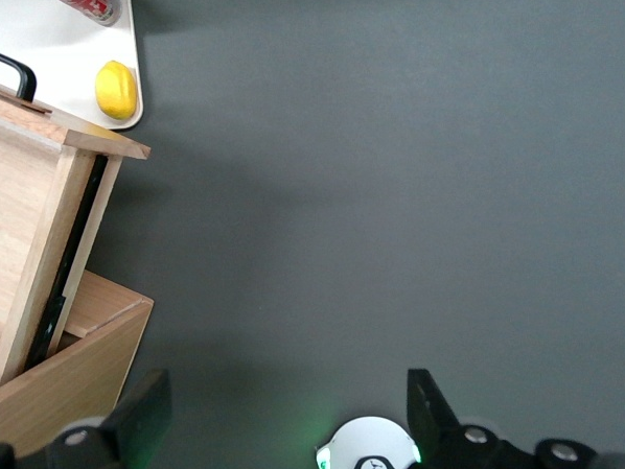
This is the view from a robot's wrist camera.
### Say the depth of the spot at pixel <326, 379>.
Looks like 68.3 centimeters.

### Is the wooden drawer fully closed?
No, it's open

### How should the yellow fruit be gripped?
Gently, around its sides

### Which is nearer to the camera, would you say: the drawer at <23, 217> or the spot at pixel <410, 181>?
The drawer at <23, 217>, it seems.

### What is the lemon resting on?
A white tray

